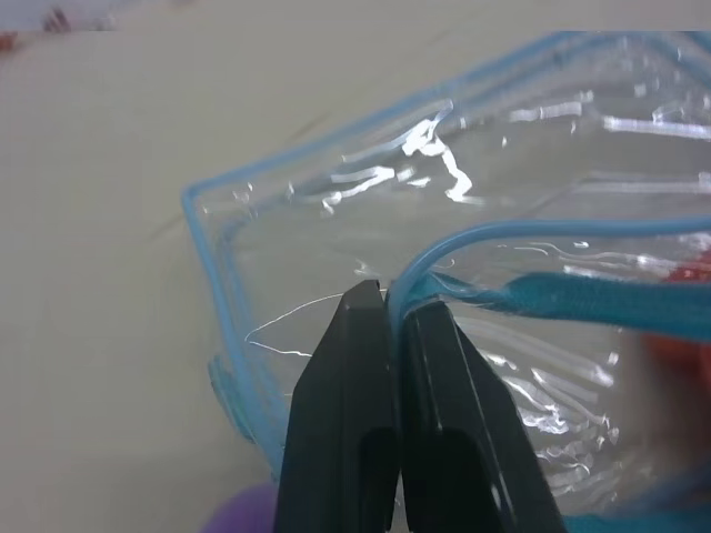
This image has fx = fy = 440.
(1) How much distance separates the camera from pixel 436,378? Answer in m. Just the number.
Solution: 0.065
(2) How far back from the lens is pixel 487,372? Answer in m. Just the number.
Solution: 0.068
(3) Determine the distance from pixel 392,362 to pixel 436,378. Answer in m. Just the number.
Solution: 0.007
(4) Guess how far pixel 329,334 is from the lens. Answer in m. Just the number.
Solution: 0.073
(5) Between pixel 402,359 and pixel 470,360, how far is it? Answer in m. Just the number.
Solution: 0.011
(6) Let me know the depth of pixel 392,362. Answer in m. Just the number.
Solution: 0.069
